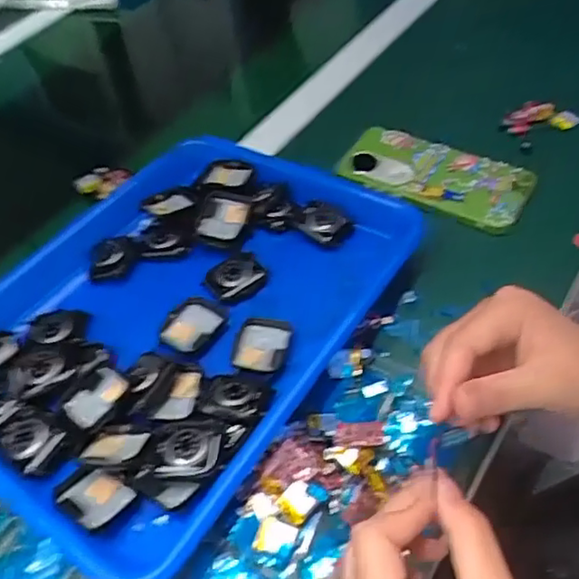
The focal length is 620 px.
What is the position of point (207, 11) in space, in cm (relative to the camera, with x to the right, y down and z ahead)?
(-13.0, -44.3, 98.7)

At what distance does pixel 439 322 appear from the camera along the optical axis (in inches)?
17.26

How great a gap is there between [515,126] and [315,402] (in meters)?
0.315

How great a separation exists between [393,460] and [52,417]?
212 millimetres

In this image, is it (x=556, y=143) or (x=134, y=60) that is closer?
(x=556, y=143)

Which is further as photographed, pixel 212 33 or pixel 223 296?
pixel 212 33

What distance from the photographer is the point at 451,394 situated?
0.306 metres

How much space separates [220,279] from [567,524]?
0.314 metres

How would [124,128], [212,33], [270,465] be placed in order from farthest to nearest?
[124,128] > [212,33] > [270,465]

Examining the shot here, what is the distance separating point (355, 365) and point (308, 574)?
0.434 feet

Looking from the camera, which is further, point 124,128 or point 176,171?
point 124,128

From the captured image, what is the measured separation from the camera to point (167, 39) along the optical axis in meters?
1.098

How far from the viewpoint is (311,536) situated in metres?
0.349

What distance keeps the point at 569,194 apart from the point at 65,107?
1208mm

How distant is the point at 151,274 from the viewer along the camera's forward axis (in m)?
0.472

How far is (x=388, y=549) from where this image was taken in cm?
26.1

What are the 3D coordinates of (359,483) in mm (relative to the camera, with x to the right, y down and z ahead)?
(41, 114, 363)

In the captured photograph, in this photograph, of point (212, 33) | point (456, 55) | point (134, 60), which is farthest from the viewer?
point (134, 60)

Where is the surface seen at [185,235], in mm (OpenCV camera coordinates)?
(-81, -42, 484)

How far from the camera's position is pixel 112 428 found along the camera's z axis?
0.388 metres

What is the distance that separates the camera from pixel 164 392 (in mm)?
405

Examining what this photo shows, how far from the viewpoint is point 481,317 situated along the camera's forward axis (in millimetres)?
322

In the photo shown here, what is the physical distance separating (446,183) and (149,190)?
0.248 meters
